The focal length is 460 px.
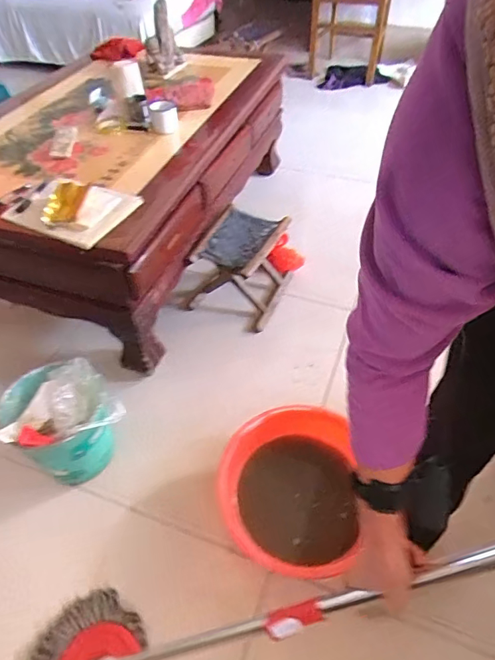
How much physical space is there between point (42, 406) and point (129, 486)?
29.6 cm

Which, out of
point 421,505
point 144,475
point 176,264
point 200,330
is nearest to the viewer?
point 421,505

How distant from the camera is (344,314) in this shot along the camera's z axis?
58.31 inches

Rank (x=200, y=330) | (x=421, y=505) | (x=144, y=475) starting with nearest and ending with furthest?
(x=421, y=505), (x=144, y=475), (x=200, y=330)

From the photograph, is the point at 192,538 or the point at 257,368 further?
the point at 257,368

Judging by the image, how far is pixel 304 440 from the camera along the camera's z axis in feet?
3.847

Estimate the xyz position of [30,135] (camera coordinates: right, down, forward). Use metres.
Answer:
(-0.714, -0.641, 1.484)

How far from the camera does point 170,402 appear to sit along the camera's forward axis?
130.1cm

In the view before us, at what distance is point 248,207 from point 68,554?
140.7 cm

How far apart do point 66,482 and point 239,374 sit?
21.35 inches

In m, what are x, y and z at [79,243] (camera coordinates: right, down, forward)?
(-0.373, -0.194, 1.010)

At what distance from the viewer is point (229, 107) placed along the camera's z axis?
1497mm

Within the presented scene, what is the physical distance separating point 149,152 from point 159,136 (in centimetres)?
13.2

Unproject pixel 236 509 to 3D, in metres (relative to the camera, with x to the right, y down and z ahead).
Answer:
(-0.024, 0.398, 1.027)

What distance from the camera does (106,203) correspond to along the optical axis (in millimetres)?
1099

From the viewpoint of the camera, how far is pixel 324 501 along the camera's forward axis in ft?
3.453

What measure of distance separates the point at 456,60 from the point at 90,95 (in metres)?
1.718

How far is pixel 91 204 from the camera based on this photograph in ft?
3.560

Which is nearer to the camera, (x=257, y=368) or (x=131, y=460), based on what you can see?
(x=131, y=460)

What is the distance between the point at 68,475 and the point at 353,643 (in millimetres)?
823

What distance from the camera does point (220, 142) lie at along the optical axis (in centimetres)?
138.8

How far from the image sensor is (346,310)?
149.2 centimetres

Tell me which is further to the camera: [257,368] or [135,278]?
[257,368]
